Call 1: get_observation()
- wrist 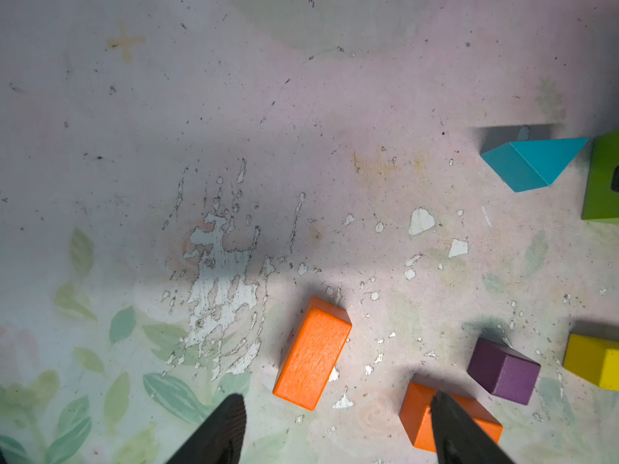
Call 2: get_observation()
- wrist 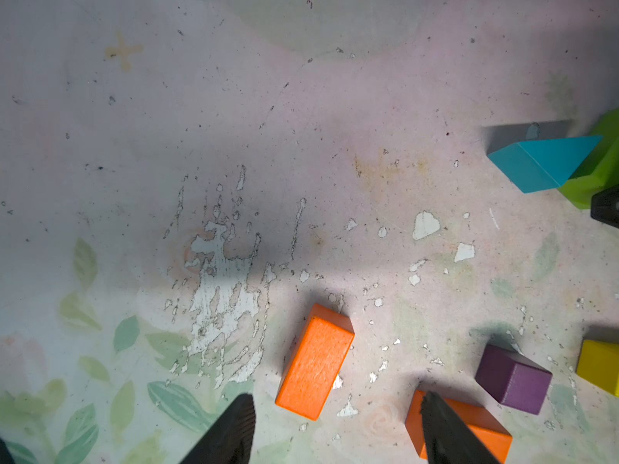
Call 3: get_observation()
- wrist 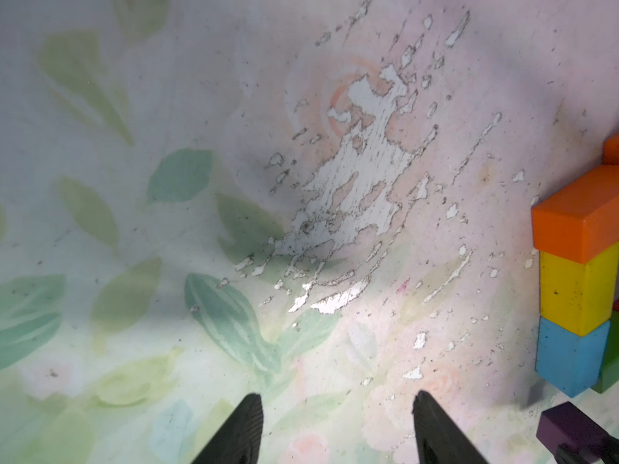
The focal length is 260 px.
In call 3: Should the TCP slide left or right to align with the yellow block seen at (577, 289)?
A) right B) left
A
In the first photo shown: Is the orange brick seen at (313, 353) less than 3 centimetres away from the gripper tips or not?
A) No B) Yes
A
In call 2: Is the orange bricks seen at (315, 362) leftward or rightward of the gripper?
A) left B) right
A
